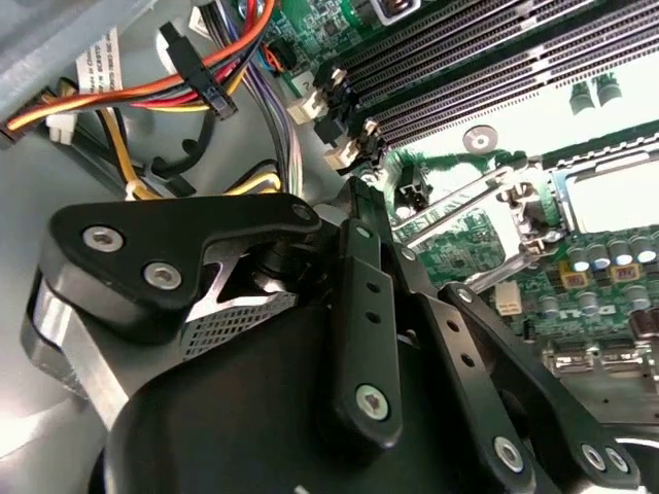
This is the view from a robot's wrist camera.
Please report the distance between the lens and the spot at (301, 394).
~69 mm
the spot at (171, 235) vs the spot at (550, 104), which is further away
the spot at (550, 104)
what is distance of the spot at (36, 254) to the camera
~159 mm
How far is the spot at (574, 393) from me, looking through this camera?
~220 mm
Work out which of the spot at (386, 197) and the spot at (157, 186) is closer to the camera.
the spot at (386, 197)
